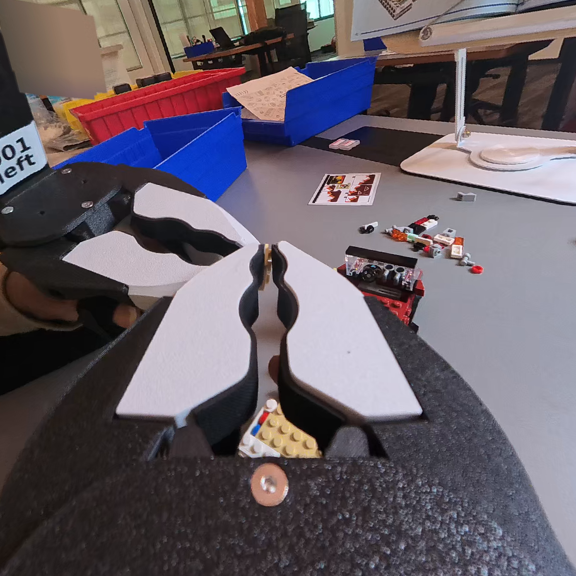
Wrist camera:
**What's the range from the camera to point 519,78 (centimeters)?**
156.6

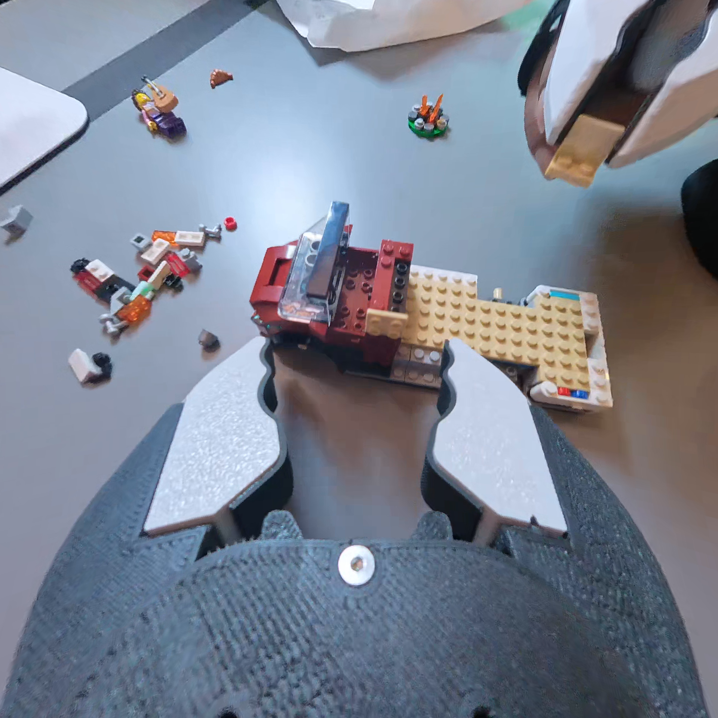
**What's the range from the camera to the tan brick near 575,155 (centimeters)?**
10.9

